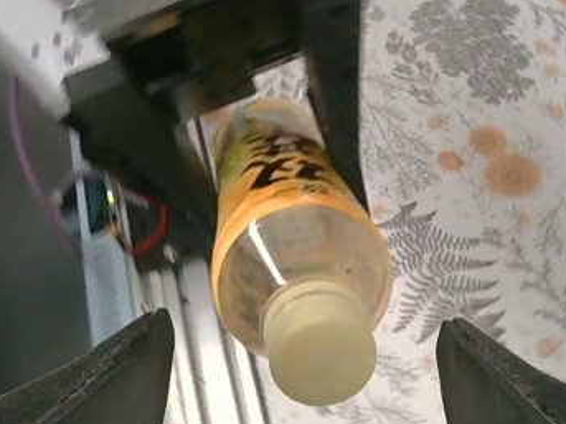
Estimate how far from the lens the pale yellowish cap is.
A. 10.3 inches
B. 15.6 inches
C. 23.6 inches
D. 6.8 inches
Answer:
D
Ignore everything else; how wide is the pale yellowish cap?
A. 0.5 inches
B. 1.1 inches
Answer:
B
